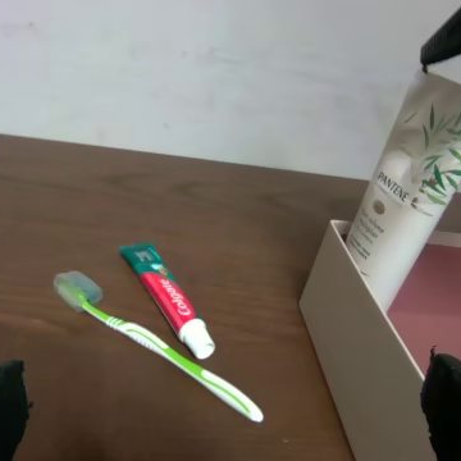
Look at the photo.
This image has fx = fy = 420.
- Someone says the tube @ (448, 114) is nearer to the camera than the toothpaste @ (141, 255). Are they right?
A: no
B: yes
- B
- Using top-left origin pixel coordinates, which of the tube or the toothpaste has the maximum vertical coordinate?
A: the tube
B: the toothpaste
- B
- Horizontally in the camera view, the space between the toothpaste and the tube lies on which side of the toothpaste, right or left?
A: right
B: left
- A
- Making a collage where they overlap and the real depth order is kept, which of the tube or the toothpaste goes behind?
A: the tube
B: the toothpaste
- B
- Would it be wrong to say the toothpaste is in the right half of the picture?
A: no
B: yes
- B
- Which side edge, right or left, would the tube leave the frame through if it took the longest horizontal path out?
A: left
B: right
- A
